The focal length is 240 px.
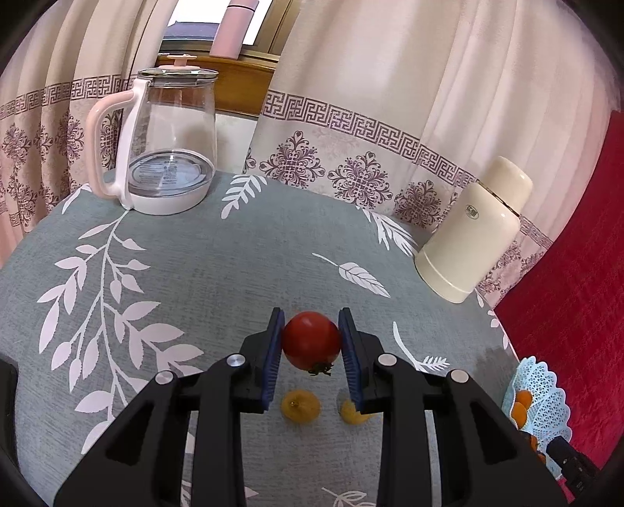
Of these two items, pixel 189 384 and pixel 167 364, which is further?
pixel 167 364

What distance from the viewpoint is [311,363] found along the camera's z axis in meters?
0.103

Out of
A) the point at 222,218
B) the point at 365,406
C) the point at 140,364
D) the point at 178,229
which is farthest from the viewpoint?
the point at 222,218

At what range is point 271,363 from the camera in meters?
0.083

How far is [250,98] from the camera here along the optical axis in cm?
39.7

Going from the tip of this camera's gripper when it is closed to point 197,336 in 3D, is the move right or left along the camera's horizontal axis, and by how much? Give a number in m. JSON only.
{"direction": "left", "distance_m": 0.093}

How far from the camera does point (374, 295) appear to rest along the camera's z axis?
11.41 inches

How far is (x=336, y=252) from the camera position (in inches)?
13.06

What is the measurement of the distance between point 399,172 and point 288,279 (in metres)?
0.357

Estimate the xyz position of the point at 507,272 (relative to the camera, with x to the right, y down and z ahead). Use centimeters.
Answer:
(79.5, 7.0, 72.4)

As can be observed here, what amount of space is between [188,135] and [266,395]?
0.310m

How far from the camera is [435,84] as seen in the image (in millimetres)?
341

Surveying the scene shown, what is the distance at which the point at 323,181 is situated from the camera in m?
0.501

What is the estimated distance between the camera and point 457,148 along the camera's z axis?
445 millimetres

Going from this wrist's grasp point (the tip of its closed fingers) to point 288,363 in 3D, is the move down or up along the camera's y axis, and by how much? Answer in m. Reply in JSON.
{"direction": "down", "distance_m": 0.057}

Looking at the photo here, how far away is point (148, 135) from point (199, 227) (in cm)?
13.9

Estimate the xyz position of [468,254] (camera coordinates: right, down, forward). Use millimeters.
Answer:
(243, -2, 310)

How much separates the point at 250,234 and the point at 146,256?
0.133 meters

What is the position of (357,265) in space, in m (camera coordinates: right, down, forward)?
(0.066, 0.013, 0.326)

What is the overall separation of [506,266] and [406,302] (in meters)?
0.670

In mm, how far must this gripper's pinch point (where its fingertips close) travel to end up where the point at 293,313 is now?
104

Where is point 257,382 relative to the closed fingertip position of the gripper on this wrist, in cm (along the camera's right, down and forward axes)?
(-1.7, 0.8, -6.0)

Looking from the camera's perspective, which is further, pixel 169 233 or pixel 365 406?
pixel 169 233

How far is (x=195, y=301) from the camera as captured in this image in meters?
0.200

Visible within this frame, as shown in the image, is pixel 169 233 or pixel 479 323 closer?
pixel 169 233

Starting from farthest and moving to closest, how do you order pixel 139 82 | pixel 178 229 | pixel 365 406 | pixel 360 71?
pixel 360 71
pixel 178 229
pixel 139 82
pixel 365 406
